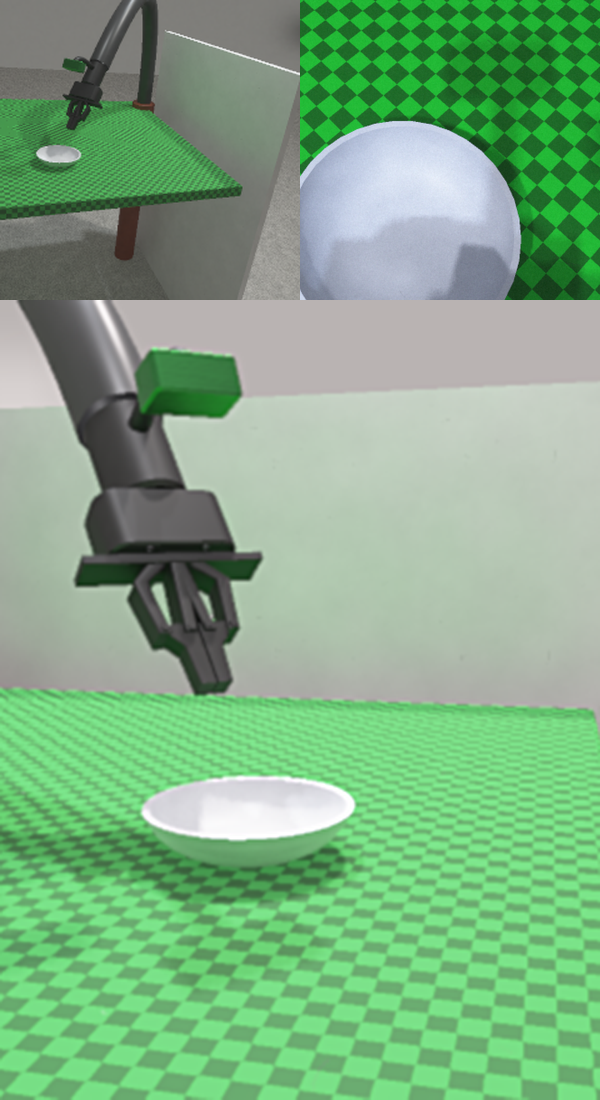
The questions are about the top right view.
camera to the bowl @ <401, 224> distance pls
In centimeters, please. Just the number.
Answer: 22.1
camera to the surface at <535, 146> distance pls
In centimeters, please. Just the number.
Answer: 24.9
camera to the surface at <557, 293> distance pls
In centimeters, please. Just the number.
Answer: 22.0
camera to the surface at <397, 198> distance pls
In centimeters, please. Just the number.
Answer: 22.6
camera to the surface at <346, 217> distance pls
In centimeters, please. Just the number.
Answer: 22.0
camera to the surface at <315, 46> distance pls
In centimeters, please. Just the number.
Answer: 26.2
